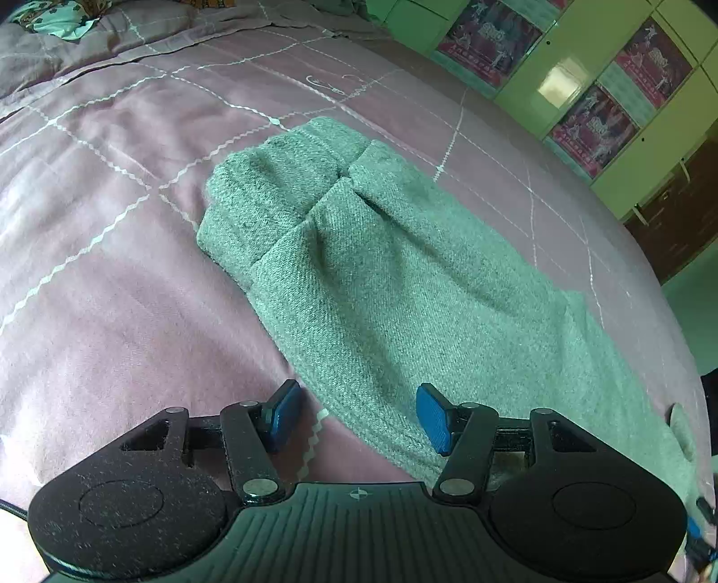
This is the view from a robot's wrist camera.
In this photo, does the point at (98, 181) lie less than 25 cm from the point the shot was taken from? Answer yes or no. yes
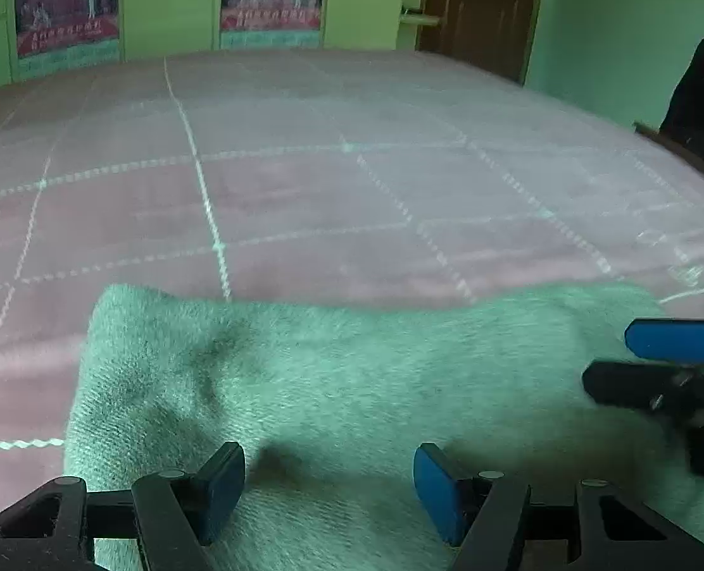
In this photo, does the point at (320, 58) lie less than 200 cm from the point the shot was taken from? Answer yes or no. yes
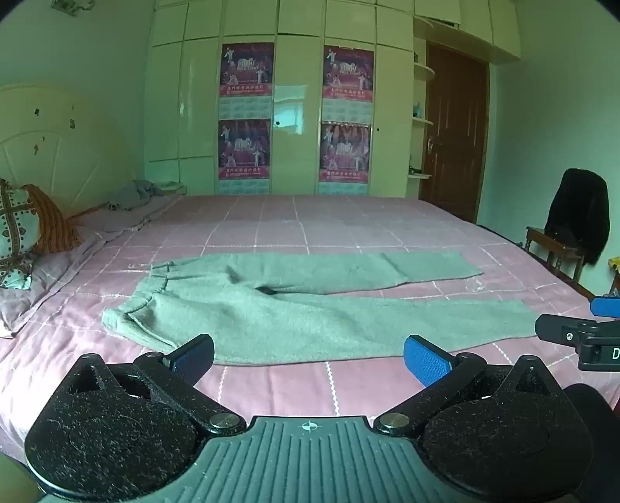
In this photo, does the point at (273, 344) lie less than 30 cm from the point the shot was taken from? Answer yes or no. no
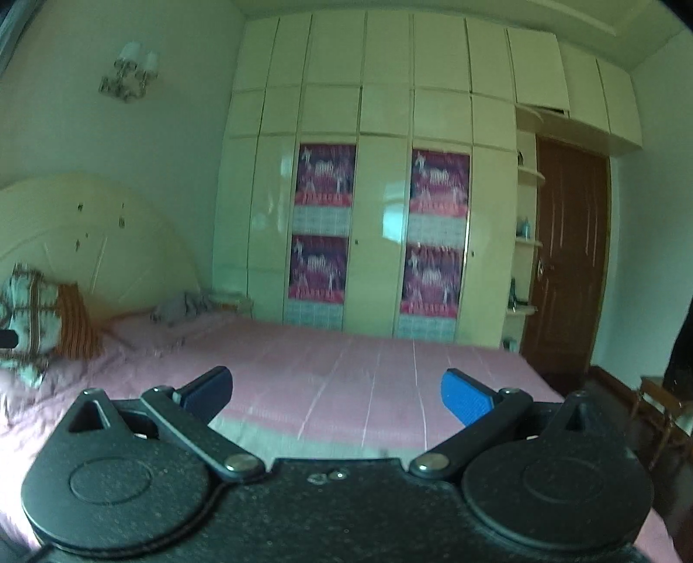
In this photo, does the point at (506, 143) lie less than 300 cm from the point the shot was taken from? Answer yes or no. yes
